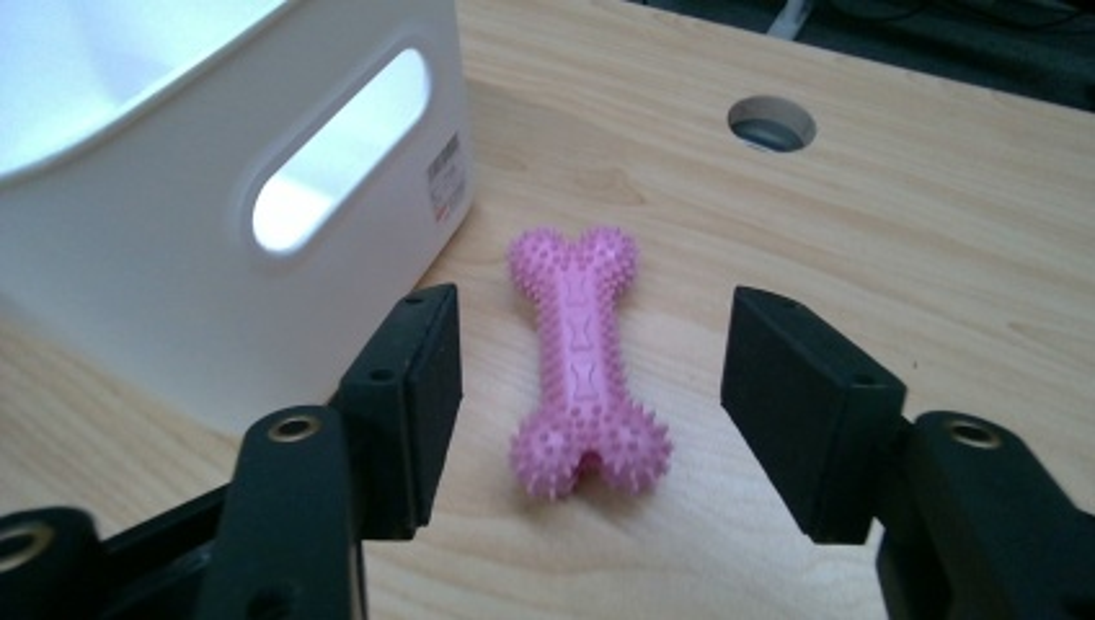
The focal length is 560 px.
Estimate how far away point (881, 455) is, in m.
0.074
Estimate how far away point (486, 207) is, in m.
0.292
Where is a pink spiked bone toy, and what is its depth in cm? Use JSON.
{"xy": [590, 432], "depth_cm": 19.6}
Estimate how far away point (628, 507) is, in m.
0.209
